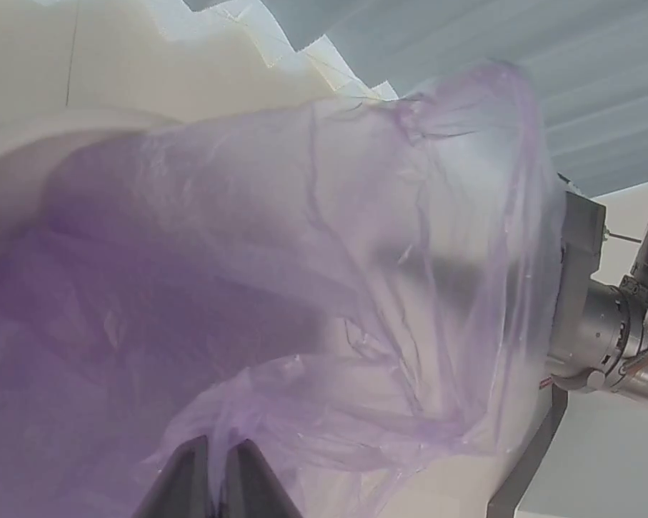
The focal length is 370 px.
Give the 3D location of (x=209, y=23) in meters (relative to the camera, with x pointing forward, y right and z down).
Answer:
(0.508, -0.161, -0.379)

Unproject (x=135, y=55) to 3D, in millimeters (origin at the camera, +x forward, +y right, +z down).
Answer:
(399, -231, -271)

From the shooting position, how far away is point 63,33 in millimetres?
325

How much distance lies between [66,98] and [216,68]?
242 millimetres

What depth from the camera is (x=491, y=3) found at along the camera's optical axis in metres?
0.553

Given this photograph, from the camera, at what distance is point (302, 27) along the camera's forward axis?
56.8 centimetres

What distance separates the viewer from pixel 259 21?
0.589 meters

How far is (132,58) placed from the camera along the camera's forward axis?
0.395 metres

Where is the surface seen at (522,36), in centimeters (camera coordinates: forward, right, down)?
(66.3, 42.1, -42.6)

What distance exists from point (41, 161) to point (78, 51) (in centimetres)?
34.7

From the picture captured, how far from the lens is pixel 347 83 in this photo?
761 mm

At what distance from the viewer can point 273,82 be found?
592mm

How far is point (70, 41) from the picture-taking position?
13.03 inches

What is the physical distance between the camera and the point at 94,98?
0.350 meters
